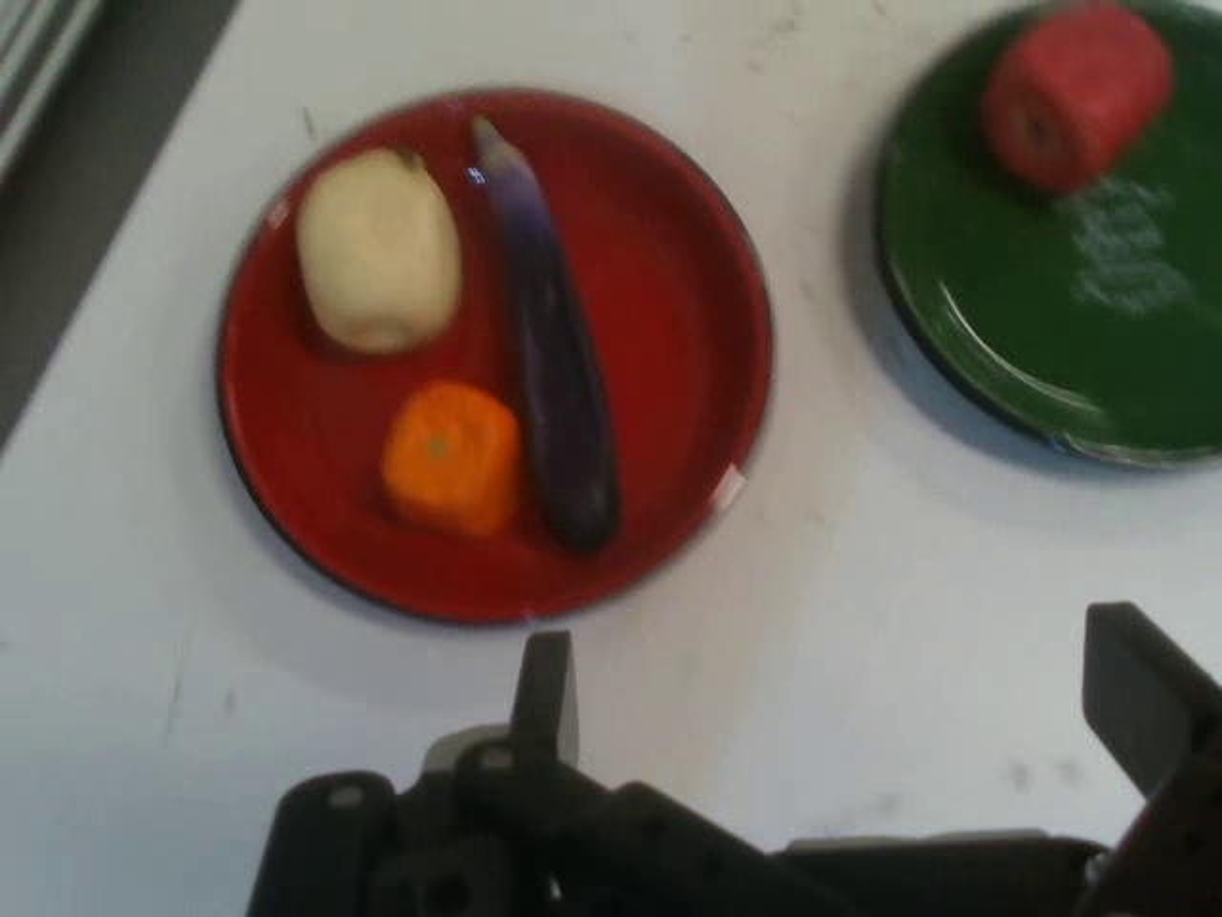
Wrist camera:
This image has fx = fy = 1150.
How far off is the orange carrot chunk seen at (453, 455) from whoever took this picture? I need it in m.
0.475
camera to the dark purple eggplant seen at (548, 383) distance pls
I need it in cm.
49.7
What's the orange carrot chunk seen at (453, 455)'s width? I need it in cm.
5.6
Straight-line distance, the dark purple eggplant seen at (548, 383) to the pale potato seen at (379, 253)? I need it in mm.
89
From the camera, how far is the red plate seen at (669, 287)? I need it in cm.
53.7
